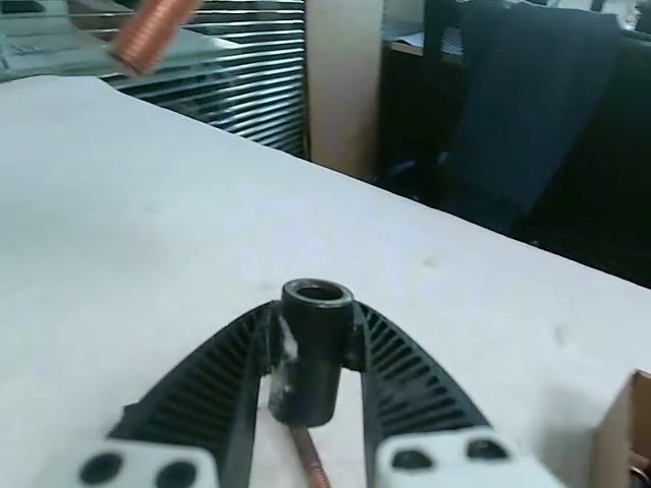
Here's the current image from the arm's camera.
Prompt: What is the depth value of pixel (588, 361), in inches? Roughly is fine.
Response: 13 in.

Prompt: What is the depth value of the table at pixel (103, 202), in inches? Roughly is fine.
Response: 16 in.

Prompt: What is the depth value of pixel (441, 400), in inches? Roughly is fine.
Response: 4 in.

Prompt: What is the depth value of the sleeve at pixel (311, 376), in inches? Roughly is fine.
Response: 5 in.

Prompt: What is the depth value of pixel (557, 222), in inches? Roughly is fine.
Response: 25 in.

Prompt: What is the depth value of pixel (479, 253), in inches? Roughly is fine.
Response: 17 in.

